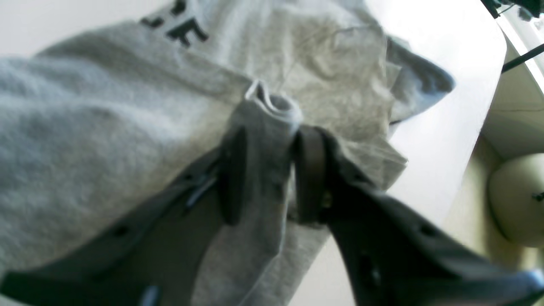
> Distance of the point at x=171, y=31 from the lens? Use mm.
162 mm.
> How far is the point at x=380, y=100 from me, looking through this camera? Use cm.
20.4 cm.
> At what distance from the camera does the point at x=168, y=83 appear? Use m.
0.148 m.
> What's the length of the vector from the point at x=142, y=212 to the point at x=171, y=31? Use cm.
14.7 cm.
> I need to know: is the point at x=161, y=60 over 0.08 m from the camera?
Yes.
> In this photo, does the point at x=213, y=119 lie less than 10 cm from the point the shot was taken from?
No.
